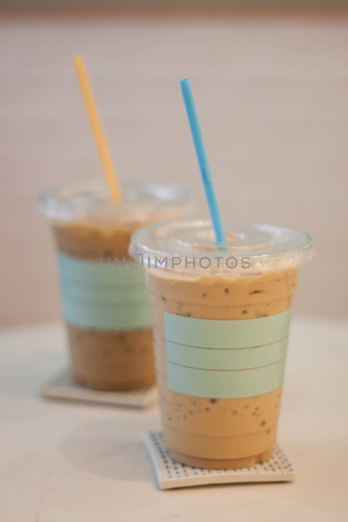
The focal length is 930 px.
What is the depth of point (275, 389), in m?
0.511
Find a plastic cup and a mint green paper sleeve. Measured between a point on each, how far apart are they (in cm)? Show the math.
Plastic cup: at (219, 334), depth ≈ 49.0 cm
Mint green paper sleeve: at (225, 355), depth ≈ 49.3 cm
Difference in the image plane ≈ 1.2 cm
Depth difference = 49.3 - 49.0 = 0.3 cm
Distance = sqrt(difference in the image plane^2 + depth difference^2) = sqrt(1.2^2 + 0.3^2) = 1.2 cm
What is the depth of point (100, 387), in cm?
63.5
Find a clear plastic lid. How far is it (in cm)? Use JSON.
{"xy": [220, 258], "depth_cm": 48.0}
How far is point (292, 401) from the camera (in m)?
0.601
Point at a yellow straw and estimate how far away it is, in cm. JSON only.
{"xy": [97, 128], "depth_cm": 63.0}
